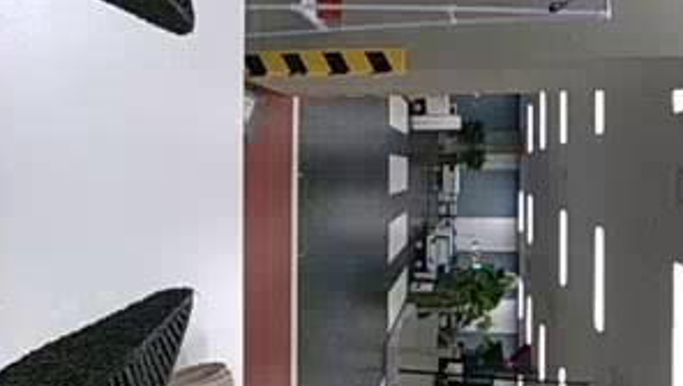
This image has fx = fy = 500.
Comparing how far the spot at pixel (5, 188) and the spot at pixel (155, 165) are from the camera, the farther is the spot at pixel (155, 165).
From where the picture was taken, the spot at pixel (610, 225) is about 5.501 metres away.
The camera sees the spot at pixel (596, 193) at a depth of 6.088 metres.
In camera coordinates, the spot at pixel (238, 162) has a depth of 0.595 metres.
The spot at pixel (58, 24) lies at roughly 0.348 metres from the camera.
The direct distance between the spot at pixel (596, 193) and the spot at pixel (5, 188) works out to 6.726 metres.
